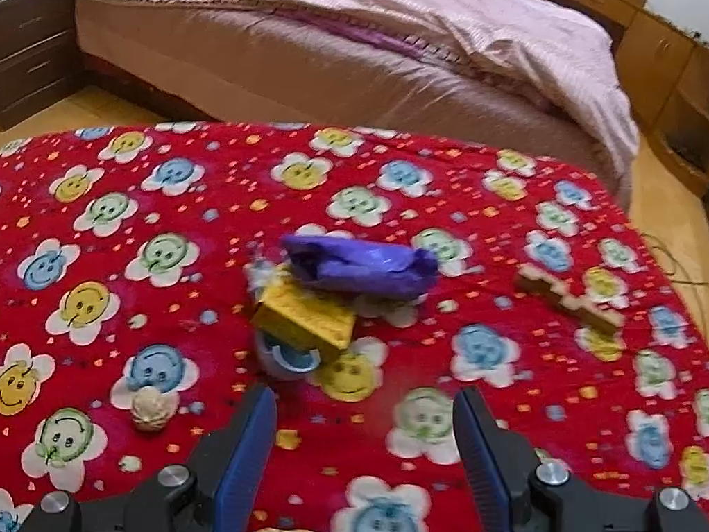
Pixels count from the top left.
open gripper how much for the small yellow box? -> ~0.027 m.
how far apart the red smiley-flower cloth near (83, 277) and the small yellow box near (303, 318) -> ~0.129 m.
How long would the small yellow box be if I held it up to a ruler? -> ~0.043 m.
